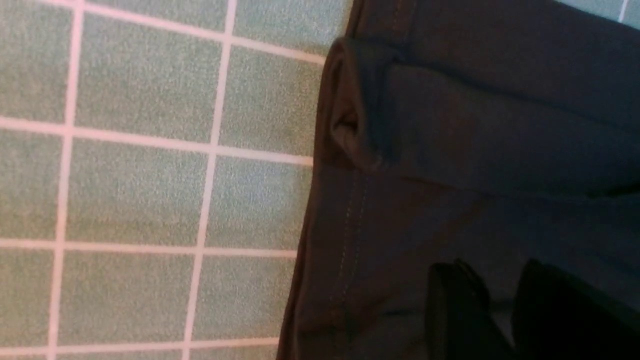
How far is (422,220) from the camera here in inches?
8.22

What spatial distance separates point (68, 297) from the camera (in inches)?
6.49

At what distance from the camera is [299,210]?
19.6cm

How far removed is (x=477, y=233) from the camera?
22.0 cm

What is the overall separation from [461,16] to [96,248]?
0.177 meters

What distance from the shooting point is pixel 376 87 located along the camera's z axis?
0.187 meters

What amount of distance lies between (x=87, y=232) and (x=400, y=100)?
133 mm

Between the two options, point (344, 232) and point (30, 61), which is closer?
point (30, 61)

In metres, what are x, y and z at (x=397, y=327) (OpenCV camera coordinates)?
(0.036, 0.068, 0.216)

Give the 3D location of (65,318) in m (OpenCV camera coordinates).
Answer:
(-0.093, 0.049, 0.166)

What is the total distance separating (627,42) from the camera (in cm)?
23.6

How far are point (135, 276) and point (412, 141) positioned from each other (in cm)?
12.6

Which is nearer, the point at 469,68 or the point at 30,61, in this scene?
the point at 30,61

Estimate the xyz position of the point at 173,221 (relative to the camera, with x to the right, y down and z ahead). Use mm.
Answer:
(-57, 14, 175)

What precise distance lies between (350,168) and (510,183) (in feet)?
0.277

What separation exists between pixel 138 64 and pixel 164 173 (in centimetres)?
4.0

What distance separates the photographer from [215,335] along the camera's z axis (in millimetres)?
191

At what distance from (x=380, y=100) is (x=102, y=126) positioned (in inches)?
4.22

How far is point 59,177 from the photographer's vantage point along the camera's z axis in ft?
0.511

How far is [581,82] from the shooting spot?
229mm
